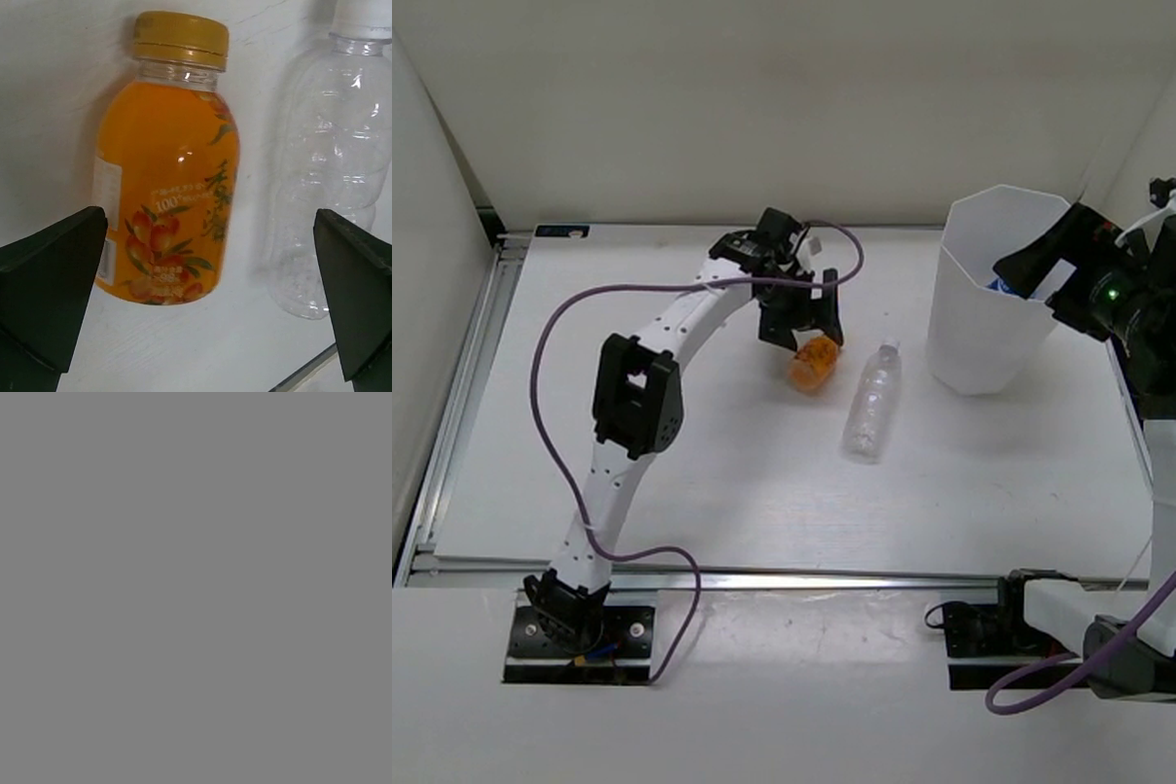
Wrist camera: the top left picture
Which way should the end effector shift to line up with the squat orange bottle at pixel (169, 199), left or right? Left.
